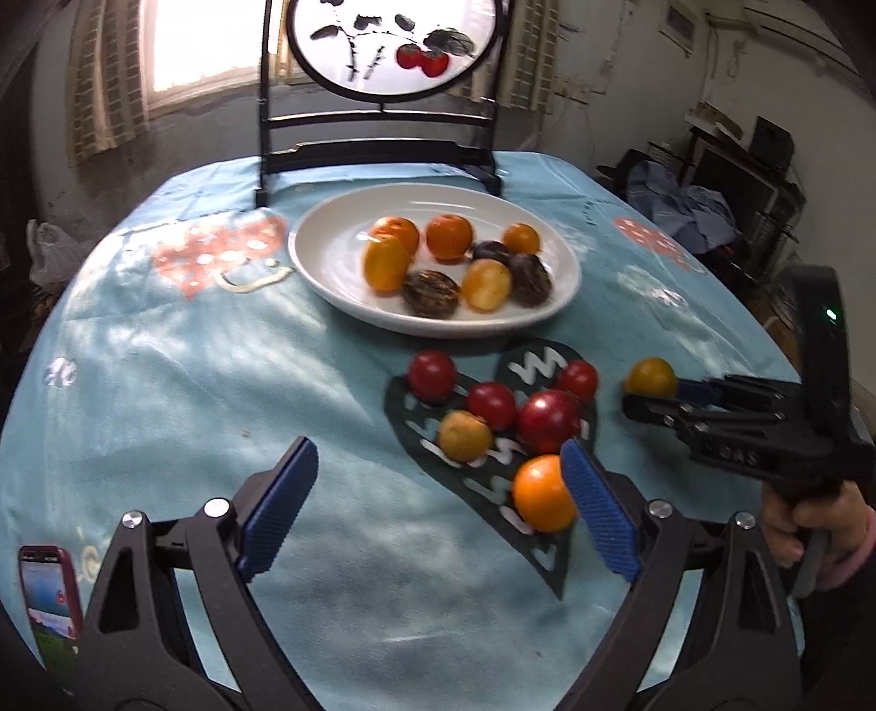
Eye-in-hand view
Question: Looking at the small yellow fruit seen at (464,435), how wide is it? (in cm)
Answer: I'd estimate 2.8 cm.

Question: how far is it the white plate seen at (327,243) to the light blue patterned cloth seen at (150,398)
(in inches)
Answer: I get 8.0 in.

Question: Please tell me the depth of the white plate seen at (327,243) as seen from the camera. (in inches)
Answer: 11.4 in.

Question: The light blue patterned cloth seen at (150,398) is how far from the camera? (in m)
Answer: The camera is 0.163 m from the light blue patterned cloth seen at (150,398).

